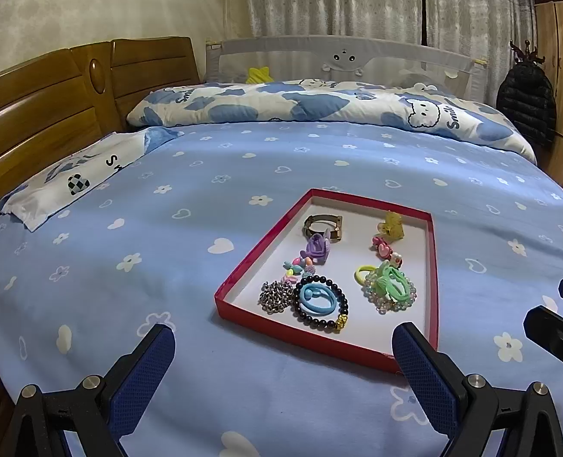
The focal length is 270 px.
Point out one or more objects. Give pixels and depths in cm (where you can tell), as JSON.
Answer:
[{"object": "silver chain", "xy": [273, 296]}, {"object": "watch", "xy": [322, 225]}, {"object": "wooden headboard", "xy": [21, 127]}, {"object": "folded cloud-print quilt", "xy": [322, 105], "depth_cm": 101.1}, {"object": "clear bead bracelet", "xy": [391, 289]}, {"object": "purple clip", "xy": [316, 249], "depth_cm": 34.5}]

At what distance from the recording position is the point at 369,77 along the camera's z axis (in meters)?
1.425

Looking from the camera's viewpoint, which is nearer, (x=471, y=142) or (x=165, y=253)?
(x=165, y=253)

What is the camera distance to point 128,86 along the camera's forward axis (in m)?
1.077

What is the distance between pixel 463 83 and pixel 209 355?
1.912 metres

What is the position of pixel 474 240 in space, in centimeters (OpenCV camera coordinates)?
(32.3, 1.4, 36.3)

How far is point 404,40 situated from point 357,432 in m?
2.494

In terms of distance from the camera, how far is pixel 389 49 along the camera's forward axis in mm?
1269

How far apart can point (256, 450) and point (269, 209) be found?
0.376 m

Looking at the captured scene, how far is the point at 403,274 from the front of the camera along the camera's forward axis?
0.962 ft

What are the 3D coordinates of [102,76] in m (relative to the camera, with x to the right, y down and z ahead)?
(-0.856, -0.759, 0.911)

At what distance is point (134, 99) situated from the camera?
113.8 centimetres

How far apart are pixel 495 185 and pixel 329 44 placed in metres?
1.353

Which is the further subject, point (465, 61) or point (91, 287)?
point (465, 61)

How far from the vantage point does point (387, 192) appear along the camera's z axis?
50.3cm

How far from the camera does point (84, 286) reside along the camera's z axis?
0.298 m

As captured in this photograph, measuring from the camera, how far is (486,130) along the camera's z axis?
87.5cm

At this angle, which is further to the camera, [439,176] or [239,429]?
[439,176]
